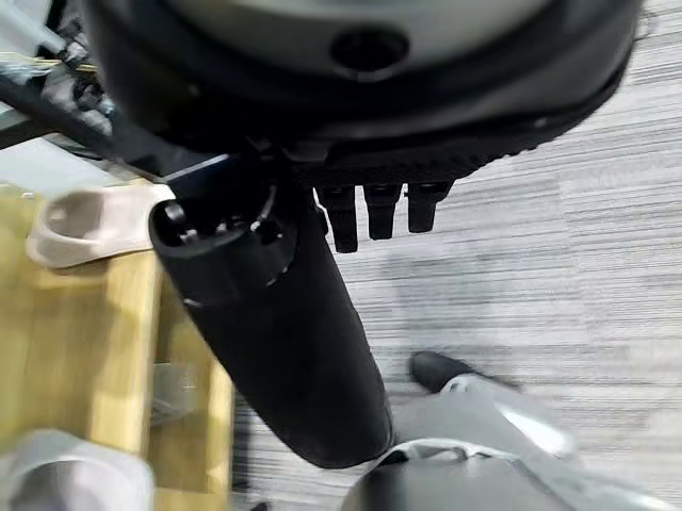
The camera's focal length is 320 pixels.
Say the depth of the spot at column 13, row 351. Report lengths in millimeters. Around 446 millimeters.
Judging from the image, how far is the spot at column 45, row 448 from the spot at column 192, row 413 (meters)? Around 0.218 meters.
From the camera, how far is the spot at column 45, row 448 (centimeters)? Around 35.9 centimeters.
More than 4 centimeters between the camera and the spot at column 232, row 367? Yes.
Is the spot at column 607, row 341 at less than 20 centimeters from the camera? No.
